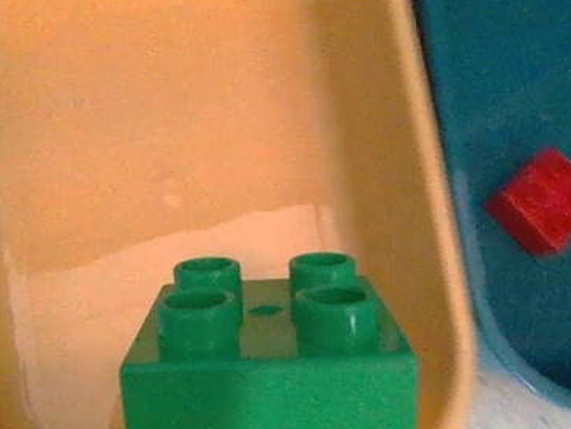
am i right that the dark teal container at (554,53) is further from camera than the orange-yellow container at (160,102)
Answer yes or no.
Yes
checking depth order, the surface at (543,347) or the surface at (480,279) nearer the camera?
The surface at (480,279)
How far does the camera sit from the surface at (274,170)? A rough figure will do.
25 cm
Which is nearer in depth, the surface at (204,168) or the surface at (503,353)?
The surface at (503,353)
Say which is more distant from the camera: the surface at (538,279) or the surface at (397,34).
The surface at (538,279)
